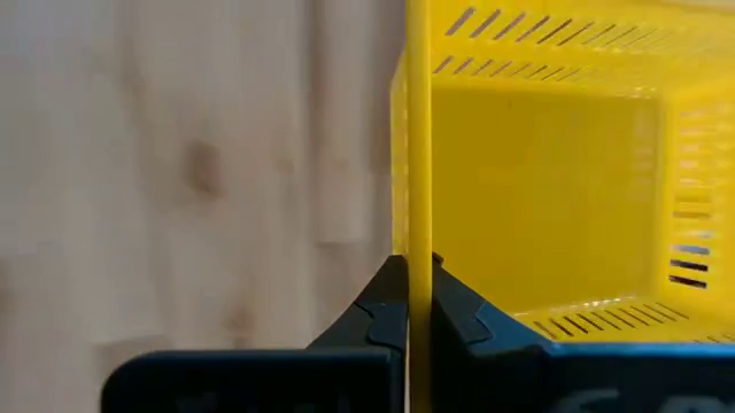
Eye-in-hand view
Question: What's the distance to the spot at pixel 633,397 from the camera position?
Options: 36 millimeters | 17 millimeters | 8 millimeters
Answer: 36 millimeters

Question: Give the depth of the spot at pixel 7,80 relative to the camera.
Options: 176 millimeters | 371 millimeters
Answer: 176 millimeters

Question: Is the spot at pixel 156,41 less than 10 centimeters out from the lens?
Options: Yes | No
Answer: No

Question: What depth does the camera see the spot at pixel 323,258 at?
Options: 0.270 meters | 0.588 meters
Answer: 0.270 meters

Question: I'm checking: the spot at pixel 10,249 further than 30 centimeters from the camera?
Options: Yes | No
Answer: No

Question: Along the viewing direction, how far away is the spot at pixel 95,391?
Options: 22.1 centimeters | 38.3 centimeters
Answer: 22.1 centimeters

